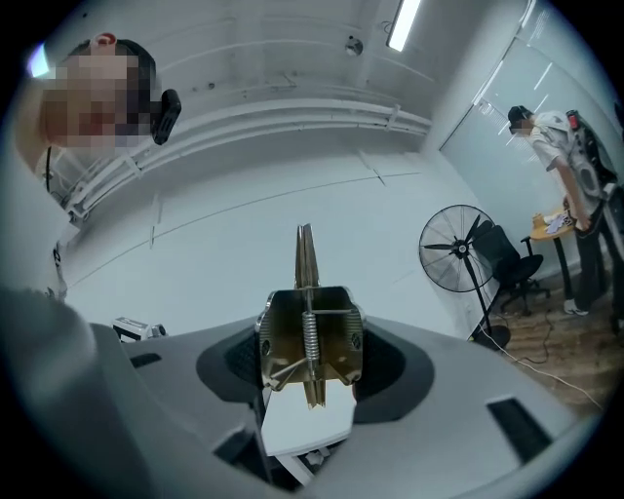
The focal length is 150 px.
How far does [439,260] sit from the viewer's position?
1.151m

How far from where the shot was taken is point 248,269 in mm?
1033

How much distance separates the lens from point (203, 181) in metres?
1.313

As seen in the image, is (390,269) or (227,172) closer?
(390,269)

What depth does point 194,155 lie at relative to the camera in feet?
4.811

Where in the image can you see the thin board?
[308,422]

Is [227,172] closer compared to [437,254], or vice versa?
[437,254]

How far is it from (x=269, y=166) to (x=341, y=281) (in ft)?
4.568

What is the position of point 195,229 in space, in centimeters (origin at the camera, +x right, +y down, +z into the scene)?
(-105.0, -14.1, 109.5)

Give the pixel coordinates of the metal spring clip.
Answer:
(309, 337)

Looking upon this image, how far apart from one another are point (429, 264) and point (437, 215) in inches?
18.23

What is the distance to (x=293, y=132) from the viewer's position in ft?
5.882

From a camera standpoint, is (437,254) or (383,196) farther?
(383,196)

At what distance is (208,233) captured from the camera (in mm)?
1095

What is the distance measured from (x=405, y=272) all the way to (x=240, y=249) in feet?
4.581

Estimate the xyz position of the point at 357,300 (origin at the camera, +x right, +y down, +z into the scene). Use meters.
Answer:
(0.321, 0.414, 1.041)

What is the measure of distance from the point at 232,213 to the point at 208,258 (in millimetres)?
436

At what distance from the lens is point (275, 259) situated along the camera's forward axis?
3.560ft

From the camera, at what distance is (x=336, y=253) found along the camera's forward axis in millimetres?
1163
